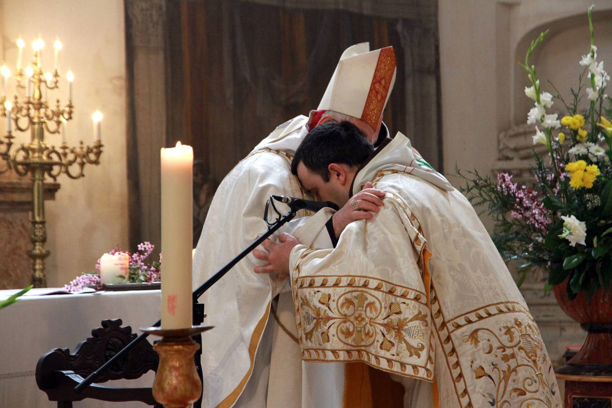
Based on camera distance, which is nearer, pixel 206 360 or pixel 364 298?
pixel 364 298

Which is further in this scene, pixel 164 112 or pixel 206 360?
pixel 164 112

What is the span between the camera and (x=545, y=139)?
253 inches

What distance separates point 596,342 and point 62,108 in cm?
498

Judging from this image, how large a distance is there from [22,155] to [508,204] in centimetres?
354

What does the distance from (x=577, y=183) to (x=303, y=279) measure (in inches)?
102

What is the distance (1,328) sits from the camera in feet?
15.6

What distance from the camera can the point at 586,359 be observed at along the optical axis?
6.05 m

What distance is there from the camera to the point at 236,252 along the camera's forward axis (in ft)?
14.1

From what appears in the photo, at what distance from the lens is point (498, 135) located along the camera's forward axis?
1274cm

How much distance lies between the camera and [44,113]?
29.2 ft

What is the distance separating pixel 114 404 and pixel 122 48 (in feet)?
18.2

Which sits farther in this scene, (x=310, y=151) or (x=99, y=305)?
(x=99, y=305)

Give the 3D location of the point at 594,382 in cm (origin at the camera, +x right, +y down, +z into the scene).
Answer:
(124, 77, 600)

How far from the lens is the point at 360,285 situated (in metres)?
3.52

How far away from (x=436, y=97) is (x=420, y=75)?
0.26 meters

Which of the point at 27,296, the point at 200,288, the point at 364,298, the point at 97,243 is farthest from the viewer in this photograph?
the point at 97,243

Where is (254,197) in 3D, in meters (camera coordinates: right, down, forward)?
(-0.16, -0.02, 4.33)

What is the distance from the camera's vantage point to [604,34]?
40.7 ft

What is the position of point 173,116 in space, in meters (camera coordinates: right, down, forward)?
(-1.03, -0.68, 10.77)

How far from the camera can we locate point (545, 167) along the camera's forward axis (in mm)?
7340

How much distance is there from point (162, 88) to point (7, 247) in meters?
2.08

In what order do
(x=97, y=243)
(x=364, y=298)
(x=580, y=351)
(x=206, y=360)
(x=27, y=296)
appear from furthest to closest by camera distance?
(x=97, y=243), (x=580, y=351), (x=27, y=296), (x=206, y=360), (x=364, y=298)
